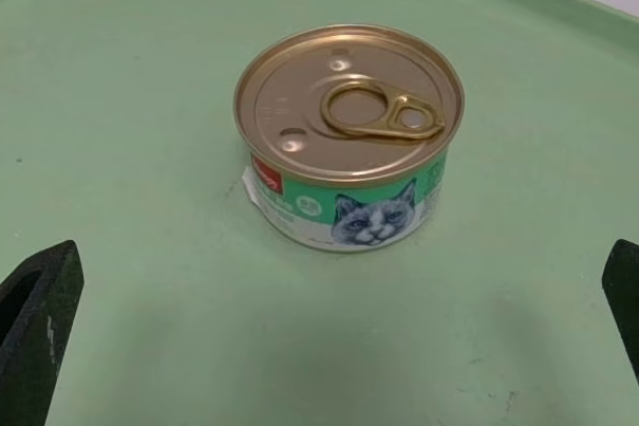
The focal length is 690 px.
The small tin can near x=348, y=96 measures 5.7 centimetres across.
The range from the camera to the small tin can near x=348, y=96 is 20.0 centimetres.
